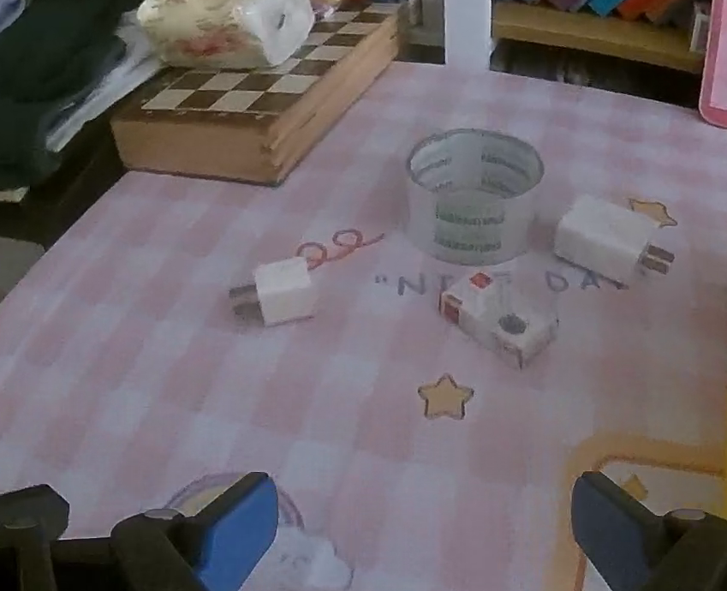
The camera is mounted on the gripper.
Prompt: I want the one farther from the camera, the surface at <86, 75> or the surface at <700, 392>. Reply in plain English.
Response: Looks like the surface at <86, 75>.

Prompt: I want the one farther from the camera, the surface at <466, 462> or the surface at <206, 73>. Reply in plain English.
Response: Looks like the surface at <206, 73>.

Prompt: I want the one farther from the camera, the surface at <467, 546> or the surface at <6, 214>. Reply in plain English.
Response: Looks like the surface at <6, 214>.

